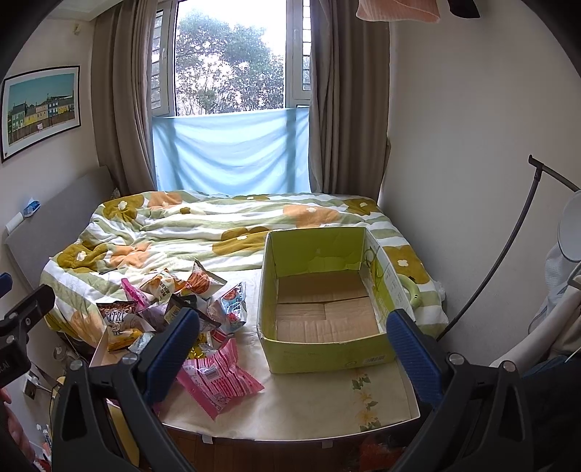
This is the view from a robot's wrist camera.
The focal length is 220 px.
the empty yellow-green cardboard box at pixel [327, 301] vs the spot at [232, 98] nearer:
The empty yellow-green cardboard box at pixel [327, 301].
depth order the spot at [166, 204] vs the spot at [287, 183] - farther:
The spot at [287, 183].
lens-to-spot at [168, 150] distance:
144.1 centimetres.
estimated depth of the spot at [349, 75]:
108.8 centimetres.
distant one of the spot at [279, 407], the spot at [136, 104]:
The spot at [136, 104].
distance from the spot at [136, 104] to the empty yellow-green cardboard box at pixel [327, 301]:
168.2 centimetres.
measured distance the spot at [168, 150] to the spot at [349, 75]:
143.3 centimetres.
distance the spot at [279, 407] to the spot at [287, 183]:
160.4 centimetres.
